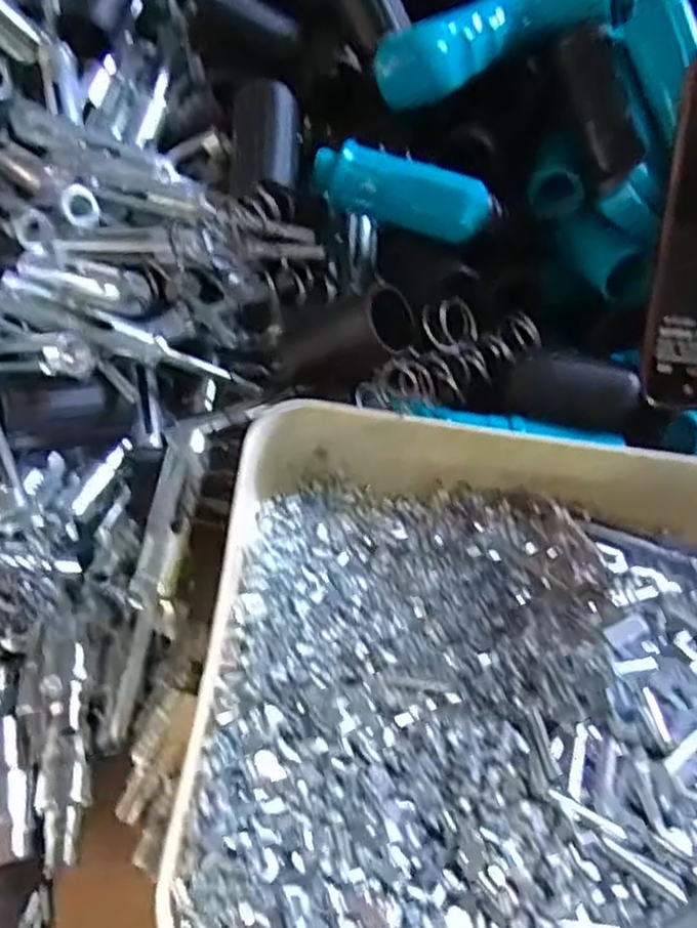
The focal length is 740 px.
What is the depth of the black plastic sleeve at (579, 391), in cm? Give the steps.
Edge pixels: (505, 377), (639, 405)
Physical size ~ 6.7 cm
Size in pixels = sqrt((639 - 505)**2 + (405 - 377)**2) = 137 px
Distance = focal length * physical size / size in pixels = 740 * 6.7 / 137 = 36.2 cm
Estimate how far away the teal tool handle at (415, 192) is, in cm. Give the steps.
Edge pixels: (313, 165), (491, 220)
Physical size ~ 8.9 cm
Size in pixels = sqrt((491 - 313)**2 + (220 - 165)**2) = 186 px
Distance = focal length * physical size / size in pixels = 740 * 8.9 / 186 = 35.4 cm
